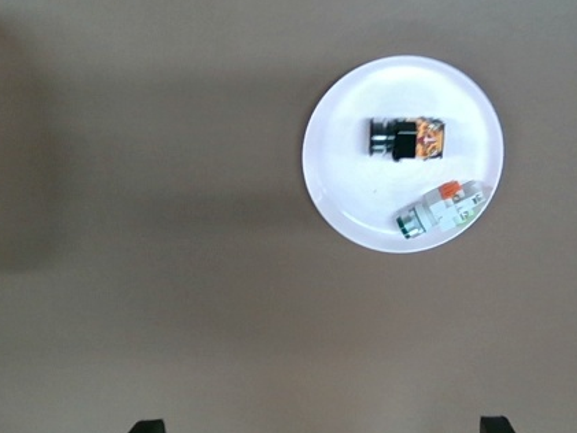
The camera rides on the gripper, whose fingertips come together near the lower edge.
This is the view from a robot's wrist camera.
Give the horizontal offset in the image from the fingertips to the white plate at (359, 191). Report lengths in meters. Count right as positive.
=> +0.016
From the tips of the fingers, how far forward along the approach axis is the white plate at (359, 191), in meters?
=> 0.360
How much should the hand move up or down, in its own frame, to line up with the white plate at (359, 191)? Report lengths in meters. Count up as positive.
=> +0.061
